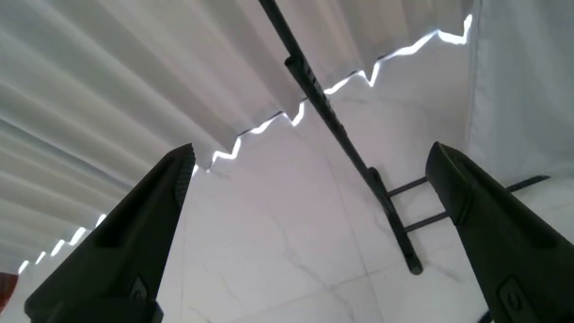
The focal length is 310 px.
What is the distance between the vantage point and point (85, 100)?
122.1cm

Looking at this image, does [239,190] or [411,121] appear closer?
[411,121]

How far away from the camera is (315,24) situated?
4.078 feet

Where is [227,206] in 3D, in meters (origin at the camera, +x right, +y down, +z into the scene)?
(-0.286, 0.215, 1.460)

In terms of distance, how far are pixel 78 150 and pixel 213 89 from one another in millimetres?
664

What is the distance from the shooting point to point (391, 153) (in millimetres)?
1202

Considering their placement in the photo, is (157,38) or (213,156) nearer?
(157,38)

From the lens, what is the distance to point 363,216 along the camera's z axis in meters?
1.13

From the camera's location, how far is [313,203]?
125.2 centimetres

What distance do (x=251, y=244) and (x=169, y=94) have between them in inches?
28.71

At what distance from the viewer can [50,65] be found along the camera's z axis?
1.09 metres

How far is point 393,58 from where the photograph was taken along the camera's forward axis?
144.4cm

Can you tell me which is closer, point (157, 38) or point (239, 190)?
point (157, 38)

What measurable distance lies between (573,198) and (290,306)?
36.38 inches

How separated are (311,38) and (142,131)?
86.0cm

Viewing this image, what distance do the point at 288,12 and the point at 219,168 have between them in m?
0.84

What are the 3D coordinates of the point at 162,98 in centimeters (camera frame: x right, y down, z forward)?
(-53.2, -26.9, 129.9)

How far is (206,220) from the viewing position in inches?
57.99

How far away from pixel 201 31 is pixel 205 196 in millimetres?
787

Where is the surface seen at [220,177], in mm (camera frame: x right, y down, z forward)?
(-343, 83, 1580)

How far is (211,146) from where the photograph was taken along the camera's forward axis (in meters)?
1.58

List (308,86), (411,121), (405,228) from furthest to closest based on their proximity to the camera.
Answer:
(411,121) → (405,228) → (308,86)

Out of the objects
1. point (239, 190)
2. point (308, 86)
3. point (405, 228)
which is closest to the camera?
point (308, 86)
